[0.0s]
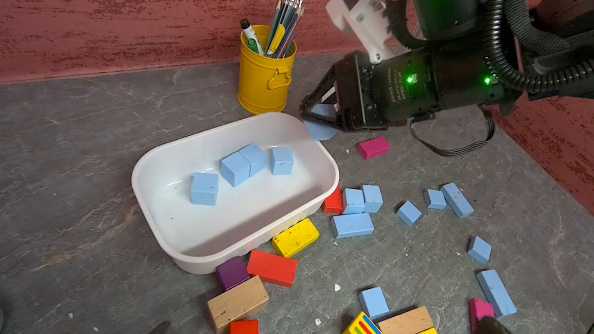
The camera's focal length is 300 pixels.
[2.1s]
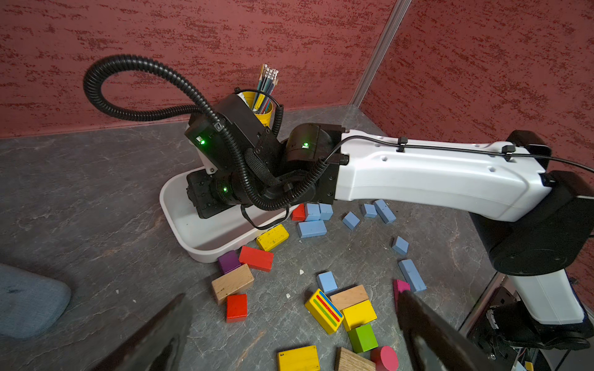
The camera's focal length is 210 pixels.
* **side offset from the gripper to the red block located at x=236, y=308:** 8.6 centimetres to the left
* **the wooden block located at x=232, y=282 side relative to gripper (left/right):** Left
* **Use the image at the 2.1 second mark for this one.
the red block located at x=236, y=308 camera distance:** 30.9 centimetres
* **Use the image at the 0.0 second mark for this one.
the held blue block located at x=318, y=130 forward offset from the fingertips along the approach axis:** 25.9 centimetres
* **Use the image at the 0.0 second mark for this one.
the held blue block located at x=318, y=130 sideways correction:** 0.9 centimetres to the left
